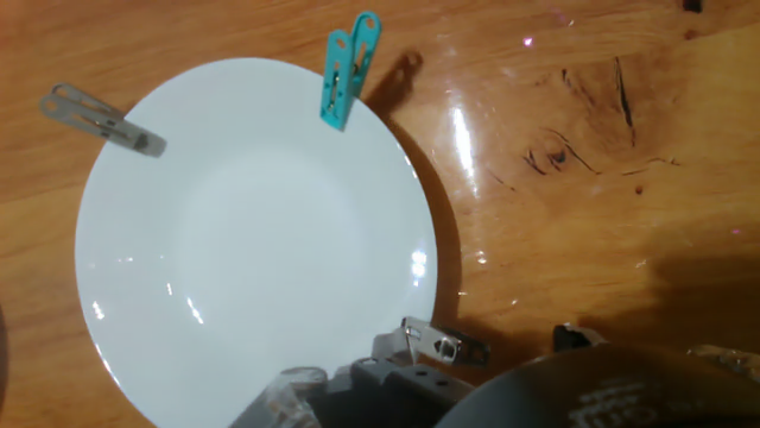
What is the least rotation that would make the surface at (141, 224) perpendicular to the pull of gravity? Approximately 31°.
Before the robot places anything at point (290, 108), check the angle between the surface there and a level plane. Approximately 32°.
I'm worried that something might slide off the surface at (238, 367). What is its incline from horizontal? Approximately 29°.
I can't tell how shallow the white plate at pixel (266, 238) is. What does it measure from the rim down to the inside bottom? Approximately 0.029 meters.
